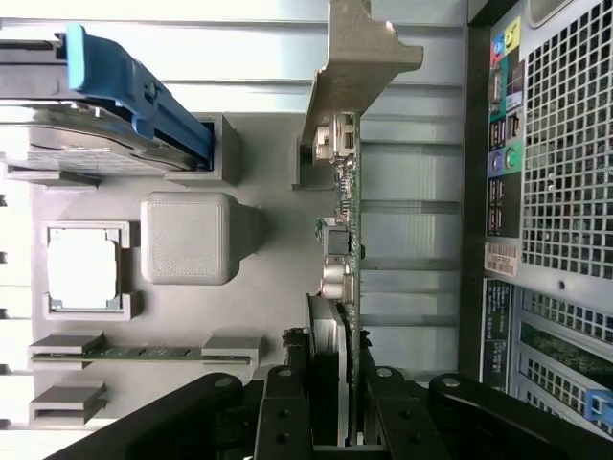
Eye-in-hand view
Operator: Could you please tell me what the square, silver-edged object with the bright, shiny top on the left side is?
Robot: It looks like a computer processor chip sitting in a grey holder.
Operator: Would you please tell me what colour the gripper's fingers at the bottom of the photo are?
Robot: The gripper's fingers are black.
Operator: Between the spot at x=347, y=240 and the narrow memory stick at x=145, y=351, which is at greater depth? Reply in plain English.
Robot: The narrow memory stick, by depth.
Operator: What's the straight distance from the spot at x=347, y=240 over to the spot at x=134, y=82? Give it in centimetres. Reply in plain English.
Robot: It's about 8.6 cm.
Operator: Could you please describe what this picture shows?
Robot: A black gripper holds a circuit board with a metal bracket above a grey fixture holding computer parts, with a computer case on the right.
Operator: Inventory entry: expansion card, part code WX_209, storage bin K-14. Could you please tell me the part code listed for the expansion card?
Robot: The part code listed for the expansion card is WX_209.
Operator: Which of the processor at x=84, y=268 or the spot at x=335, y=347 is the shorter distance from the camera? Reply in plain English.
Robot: The closer one is the spot at x=335, y=347.
